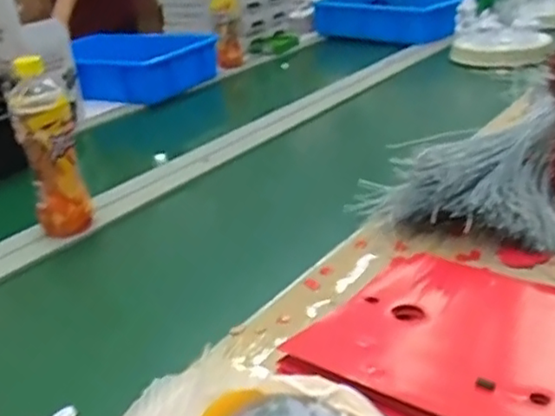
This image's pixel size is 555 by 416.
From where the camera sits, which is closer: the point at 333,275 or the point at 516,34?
the point at 333,275

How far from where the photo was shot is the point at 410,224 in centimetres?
68.2

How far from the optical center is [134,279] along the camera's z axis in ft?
3.381

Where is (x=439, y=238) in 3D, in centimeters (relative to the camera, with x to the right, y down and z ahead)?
(17.0, 3.2, 66.7)

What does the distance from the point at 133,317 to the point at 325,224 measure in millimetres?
716

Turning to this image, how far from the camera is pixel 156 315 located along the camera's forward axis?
1065 mm

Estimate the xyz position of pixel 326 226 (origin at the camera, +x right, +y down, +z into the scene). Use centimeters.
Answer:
(12.4, 4.7, 161.1)

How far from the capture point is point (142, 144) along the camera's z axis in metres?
1.353

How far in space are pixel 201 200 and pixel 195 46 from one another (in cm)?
43.5

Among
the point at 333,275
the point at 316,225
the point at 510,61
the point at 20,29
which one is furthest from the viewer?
the point at 316,225

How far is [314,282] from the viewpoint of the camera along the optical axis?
64.2cm

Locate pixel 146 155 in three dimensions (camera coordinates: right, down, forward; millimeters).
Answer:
(-282, -113, 1366)

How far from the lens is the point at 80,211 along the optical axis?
0.797 metres

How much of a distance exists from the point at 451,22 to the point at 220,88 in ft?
2.003

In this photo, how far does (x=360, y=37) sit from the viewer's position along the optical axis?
179.7 cm

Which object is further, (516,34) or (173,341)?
(516,34)

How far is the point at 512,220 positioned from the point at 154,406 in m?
0.406

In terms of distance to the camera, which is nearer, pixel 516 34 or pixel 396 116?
pixel 516 34

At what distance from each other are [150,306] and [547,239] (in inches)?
25.62

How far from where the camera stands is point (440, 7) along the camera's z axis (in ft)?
5.144

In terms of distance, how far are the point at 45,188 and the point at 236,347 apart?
1.191 ft

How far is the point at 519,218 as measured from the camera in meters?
0.643

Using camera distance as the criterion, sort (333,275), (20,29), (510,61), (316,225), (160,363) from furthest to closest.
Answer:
(316,225) → (510,61) → (20,29) → (160,363) → (333,275)
